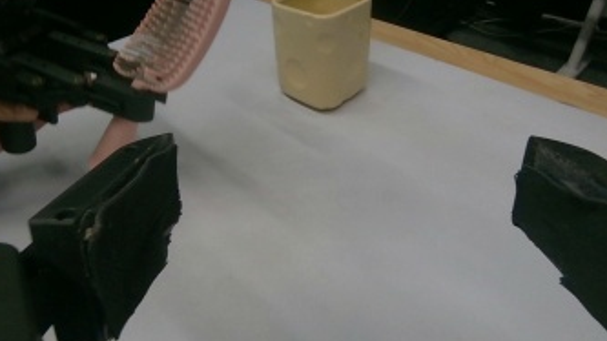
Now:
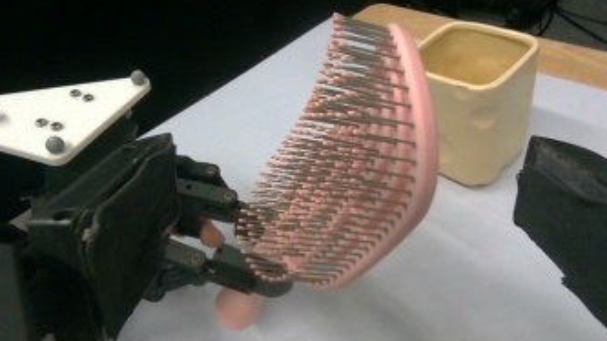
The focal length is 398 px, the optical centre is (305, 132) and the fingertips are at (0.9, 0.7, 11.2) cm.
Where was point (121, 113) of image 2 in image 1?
out of view
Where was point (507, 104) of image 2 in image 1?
[343, 36]
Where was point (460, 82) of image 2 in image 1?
[307, 13]
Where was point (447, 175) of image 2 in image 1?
[303, 102]
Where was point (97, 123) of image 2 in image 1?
out of view
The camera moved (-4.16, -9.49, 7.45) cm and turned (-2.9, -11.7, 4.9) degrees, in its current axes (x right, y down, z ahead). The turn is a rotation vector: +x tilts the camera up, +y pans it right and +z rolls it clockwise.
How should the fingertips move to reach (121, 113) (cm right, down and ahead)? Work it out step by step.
Same point in image 1: out of view, so can't triangulate
Depth ≈ 17.8 cm
Right of the camera = (x - centre x) * depth / focal length = (121 - 305) * 17.8 / 398 = -8.2 cm
Down from the camera = (y - centre y) * depth / focal length = (113 - 132) * 17.8 / 398 = -0.8 cm
Offset = (right, down, depth) - fingertips = (-8.2, -0.8, 17.8) - (0.9, 0.7, 11.2) = (-9.1, -1.5, 6.6) cm
Between the fingers? no
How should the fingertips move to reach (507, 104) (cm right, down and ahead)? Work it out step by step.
Same point in image 1: (343, 36)
Lens distortion: small
With the camera's turn undone = (343, 36) rotated by (2.9, 11.7, -4.9) degrees = (419, 3)
Shift in y = 3 - 104 = -101 px
Pixels from centre = 3 - 132 = -129 px
Depth = (focal length * move down - pixels from centre * move ahead) / shift = (398 * (-9.49) - (-129) * 7.45) / (-101) = (-3777.02 - (-961.05)) / (-101) = -2815.97 / (-101) = 27.9 cm
Right of the camera = (x - centre x) * depth / focal length = (507 - 305) * 27.9 / 398 = 14.2 cm
Down from the camera = (y - centre y) * depth / focal length = (104 - 132) * 27.9 / 398 = -2.0 cm
Offset = (right, down, depth) - fingertips = (14.2, -2.0, 27.9) - (0.9, 0.7, 11.2) = (13.3, -2.7, 16.7) cm
Between the fingers? no
